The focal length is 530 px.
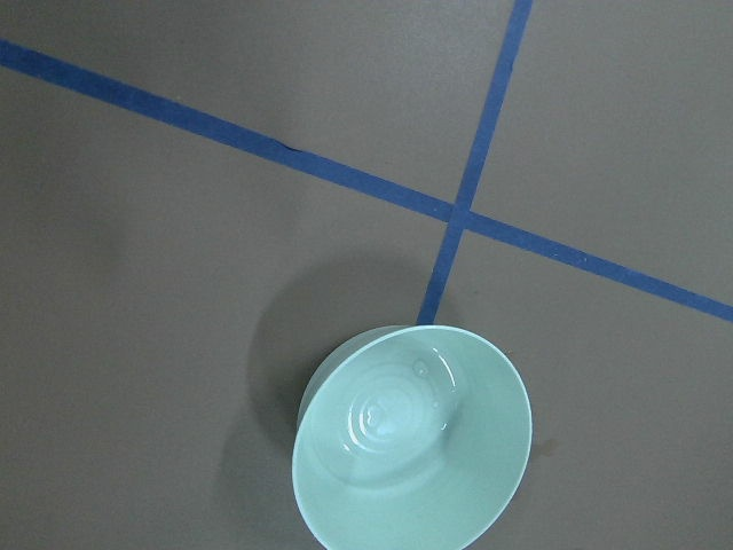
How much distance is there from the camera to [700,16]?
0.308 metres

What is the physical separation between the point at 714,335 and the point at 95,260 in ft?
1.219

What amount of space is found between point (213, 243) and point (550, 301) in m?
0.190

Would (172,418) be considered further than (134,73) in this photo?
Yes

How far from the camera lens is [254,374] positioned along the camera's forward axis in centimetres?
26.0

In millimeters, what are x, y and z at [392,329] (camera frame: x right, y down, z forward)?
(12, 25, 253)

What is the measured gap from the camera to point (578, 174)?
299mm

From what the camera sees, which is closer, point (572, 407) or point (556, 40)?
point (556, 40)

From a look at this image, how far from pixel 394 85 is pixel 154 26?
11.0 cm

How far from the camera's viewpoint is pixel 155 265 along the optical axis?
23.8 cm

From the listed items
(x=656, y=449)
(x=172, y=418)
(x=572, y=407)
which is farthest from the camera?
(x=656, y=449)

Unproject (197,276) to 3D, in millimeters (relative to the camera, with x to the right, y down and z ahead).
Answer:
(-78, 0, 245)

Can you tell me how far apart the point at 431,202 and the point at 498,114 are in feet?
0.193

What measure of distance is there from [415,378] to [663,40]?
239 millimetres

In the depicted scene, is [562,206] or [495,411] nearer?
[495,411]

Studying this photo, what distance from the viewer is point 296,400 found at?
0.882 ft

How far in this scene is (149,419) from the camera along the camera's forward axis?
248 mm

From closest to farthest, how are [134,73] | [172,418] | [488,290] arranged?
[134,73]
[172,418]
[488,290]

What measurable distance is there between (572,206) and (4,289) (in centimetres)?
28.3

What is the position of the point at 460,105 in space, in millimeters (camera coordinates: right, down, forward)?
(48, -87, 271)

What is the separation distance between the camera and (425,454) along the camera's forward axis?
29.1 centimetres

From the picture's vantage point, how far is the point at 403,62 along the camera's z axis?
0.848 ft

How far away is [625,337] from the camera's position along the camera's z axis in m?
0.329
